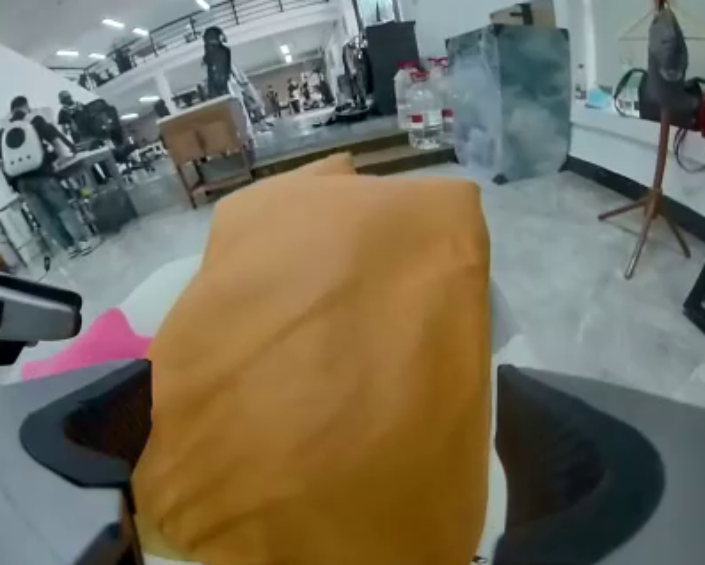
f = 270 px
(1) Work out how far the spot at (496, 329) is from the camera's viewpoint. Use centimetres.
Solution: In camera coordinates, the spot at (496, 329) has a depth of 36.8 centimetres.
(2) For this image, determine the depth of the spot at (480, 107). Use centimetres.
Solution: The spot at (480, 107) appears at a camera distance of 122.2 centimetres.
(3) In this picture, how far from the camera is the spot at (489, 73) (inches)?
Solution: Along the camera's viewing axis, the spot at (489, 73) is 40.8 inches out.
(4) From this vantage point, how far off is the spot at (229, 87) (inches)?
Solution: The camera sees the spot at (229, 87) at a depth of 74.8 inches.
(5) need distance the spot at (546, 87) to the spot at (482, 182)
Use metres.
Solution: A straight line from the spot at (546, 87) to the spot at (482, 182) would be 0.618 metres long.
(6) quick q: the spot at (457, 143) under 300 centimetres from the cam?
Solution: yep
